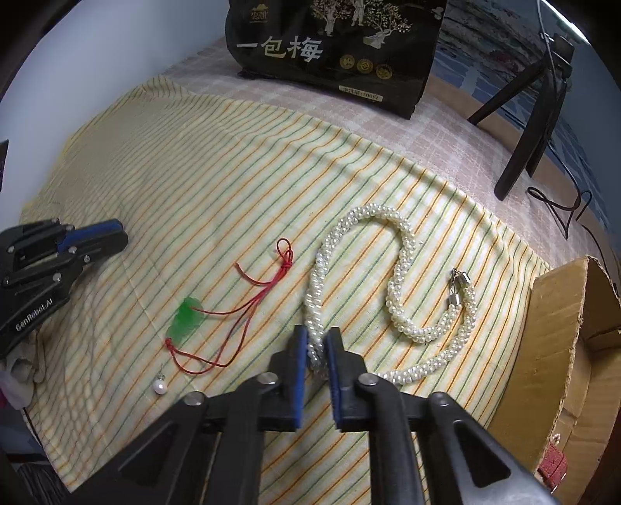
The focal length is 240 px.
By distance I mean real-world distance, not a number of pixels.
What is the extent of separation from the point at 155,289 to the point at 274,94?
22.2 cm

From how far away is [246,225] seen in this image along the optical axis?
0.146 meters

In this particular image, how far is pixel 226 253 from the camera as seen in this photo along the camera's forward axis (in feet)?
0.458

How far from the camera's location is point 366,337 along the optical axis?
125 mm

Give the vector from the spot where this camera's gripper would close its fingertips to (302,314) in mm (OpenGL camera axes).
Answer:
(-7, 12, 2)

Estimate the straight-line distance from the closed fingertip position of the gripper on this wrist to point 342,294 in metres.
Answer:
0.028

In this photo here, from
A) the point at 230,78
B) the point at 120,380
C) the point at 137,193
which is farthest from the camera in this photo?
the point at 230,78

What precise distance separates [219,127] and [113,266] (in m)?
0.149

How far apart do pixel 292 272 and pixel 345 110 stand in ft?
0.572

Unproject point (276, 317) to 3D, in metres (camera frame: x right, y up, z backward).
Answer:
(-0.019, -0.026, -0.127)

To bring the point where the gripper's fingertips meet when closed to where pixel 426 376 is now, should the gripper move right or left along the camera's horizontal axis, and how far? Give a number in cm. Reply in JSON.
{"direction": "right", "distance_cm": 6.4}

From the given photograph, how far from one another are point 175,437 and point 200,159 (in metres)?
0.190

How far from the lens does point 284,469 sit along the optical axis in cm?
9.6

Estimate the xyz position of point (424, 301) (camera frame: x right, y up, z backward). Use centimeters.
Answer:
(6.7, -1.9, -13.1)

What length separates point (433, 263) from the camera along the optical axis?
0.139 meters

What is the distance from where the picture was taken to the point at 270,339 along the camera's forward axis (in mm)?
123

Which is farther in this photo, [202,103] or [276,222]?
[202,103]

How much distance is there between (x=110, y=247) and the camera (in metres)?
0.130

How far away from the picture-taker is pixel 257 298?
12.9cm

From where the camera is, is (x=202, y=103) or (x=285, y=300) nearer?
(x=285, y=300)

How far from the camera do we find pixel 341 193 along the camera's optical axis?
0.154 m

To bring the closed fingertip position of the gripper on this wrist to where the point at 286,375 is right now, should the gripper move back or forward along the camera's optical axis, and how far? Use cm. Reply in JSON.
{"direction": "back", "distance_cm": 5.4}

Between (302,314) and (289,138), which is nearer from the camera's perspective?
(302,314)

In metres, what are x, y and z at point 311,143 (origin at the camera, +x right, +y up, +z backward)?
(-0.001, 0.099, -0.170)

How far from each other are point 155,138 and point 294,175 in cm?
16.3

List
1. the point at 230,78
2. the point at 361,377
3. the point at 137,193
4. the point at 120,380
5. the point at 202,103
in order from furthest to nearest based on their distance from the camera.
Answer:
the point at 230,78
the point at 202,103
the point at 137,193
the point at 120,380
the point at 361,377

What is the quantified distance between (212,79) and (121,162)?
0.551 feet
